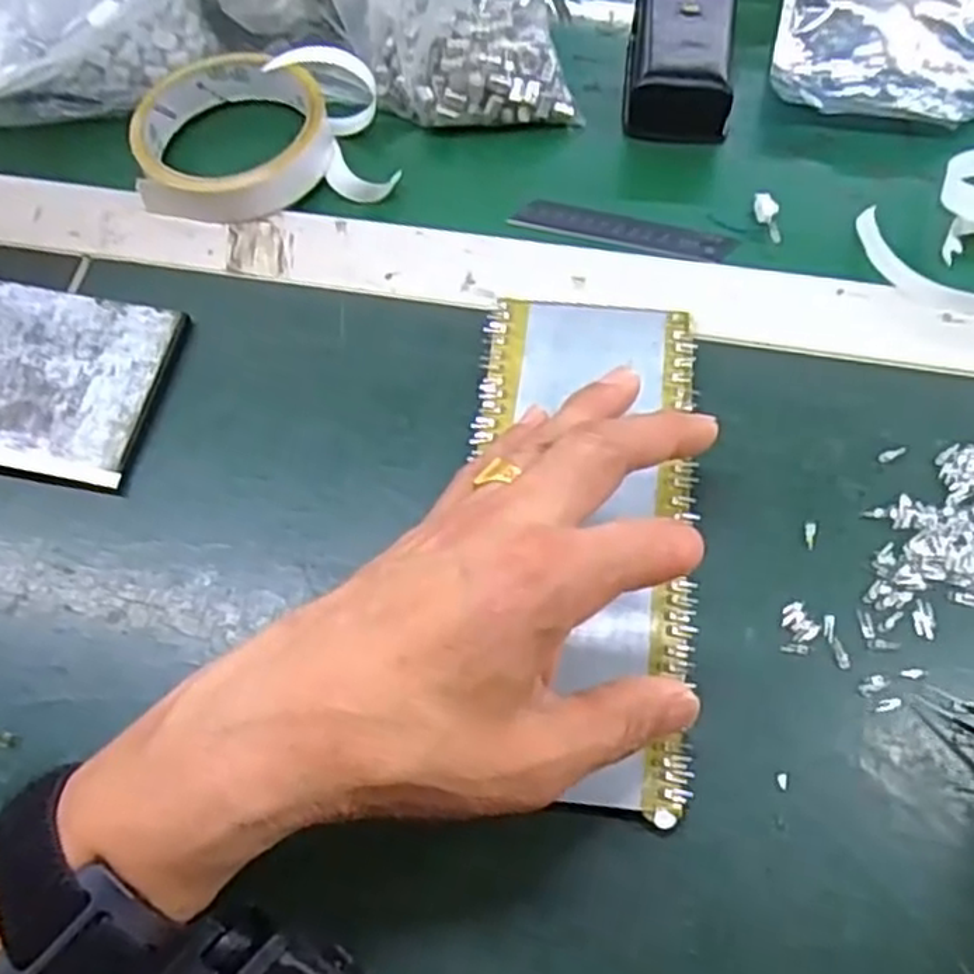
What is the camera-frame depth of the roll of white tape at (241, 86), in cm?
41.2
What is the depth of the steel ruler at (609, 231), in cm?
40.6
